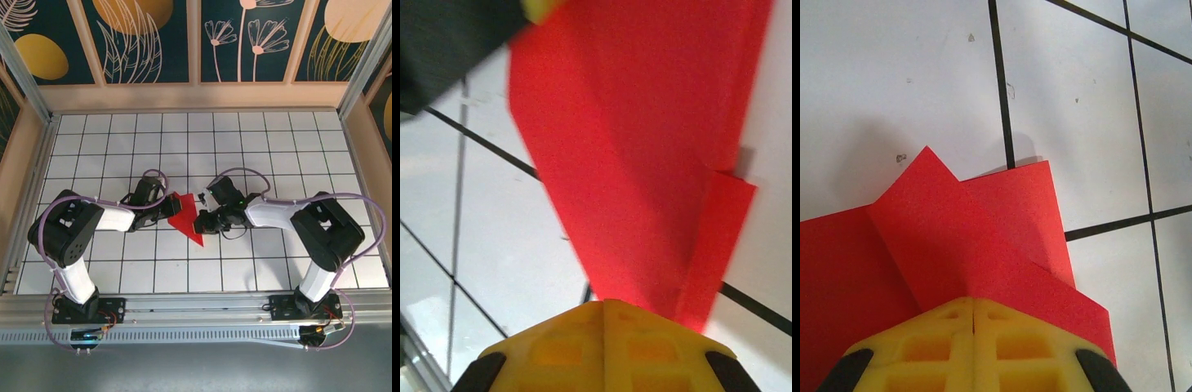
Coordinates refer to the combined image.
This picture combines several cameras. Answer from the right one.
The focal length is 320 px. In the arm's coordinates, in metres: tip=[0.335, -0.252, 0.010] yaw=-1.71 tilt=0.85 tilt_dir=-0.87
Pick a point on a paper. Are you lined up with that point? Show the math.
Paper: pixel (949, 237)
Where the gripper would land if lowered vertically: (962, 313)
Offset right in the image ~ -0.010 m
Offset up in the image ~ 0.022 m
Image right, in the arm's axes = (cos(yaw), sin(yaw)) = (cos(-1.71), sin(-1.71)) = (-0.139, -0.990)
Image up, in the arm's axes = (-sin(yaw), cos(yaw)) = (0.990, -0.139)
Move = offset right * image right + offset up * image up = -0.010 * (-0.139, -0.990) + 0.022 * (0.990, -0.139) = (0.023, 0.007) m
Goal = tip + move = (0.335, -0.252) + (0.023, 0.007) = (0.358, -0.245) m
Length of the move = sqrt(0.023**2 + 0.007**2) = 0.024 m
Lined up (within 0.02 m)? 0.024 >= 0.02, so no
